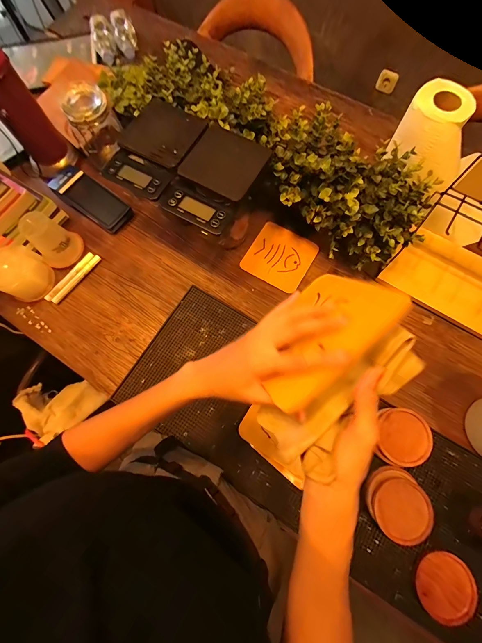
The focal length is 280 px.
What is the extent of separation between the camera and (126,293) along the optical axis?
2.091ft

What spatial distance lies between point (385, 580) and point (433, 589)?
0.073 metres

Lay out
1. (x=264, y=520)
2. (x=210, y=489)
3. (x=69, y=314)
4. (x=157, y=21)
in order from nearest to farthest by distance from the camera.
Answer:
(x=210, y=489), (x=264, y=520), (x=69, y=314), (x=157, y=21)

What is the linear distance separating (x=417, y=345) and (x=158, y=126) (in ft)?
2.220

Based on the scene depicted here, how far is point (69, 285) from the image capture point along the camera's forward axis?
63.5 centimetres

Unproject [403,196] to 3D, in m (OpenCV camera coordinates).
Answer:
(0.292, -0.225, 0.500)

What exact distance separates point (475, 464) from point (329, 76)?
169.8 centimetres

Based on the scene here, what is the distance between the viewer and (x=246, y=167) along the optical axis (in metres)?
0.494

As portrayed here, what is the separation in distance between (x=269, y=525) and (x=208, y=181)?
576 mm

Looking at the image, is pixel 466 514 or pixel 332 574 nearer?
pixel 332 574

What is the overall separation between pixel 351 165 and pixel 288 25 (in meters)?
0.641

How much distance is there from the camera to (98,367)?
58.8 cm

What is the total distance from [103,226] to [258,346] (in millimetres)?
570

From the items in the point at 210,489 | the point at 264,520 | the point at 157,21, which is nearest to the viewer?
the point at 210,489

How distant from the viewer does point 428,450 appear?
0.501 meters

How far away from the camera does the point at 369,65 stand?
1.264 meters

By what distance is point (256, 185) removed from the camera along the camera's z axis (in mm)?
635

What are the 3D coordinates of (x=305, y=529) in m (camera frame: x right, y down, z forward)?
(0.062, 0.199, 0.266)

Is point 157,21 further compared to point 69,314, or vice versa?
point 157,21

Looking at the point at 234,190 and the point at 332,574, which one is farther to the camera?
the point at 234,190

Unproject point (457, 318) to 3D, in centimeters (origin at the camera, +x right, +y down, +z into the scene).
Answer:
(46.8, -0.6, 60.0)

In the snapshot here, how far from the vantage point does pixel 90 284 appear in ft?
2.113

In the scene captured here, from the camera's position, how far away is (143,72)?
0.632 meters
